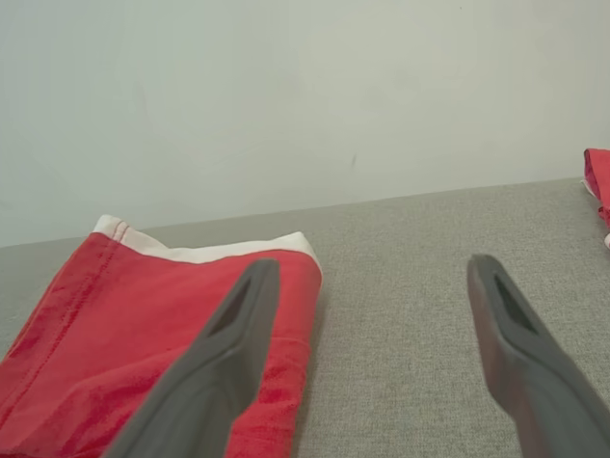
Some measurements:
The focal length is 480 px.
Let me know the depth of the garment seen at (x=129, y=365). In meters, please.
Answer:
0.248 m.
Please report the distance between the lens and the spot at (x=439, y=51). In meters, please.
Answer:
0.585 m.
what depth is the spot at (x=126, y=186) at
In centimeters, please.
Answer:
77.7 cm.
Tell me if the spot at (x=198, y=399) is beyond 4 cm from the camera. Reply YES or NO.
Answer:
YES.
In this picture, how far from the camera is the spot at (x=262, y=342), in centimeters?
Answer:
9.5 cm.
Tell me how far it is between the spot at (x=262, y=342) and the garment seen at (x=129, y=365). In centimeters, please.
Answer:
17.7 cm.
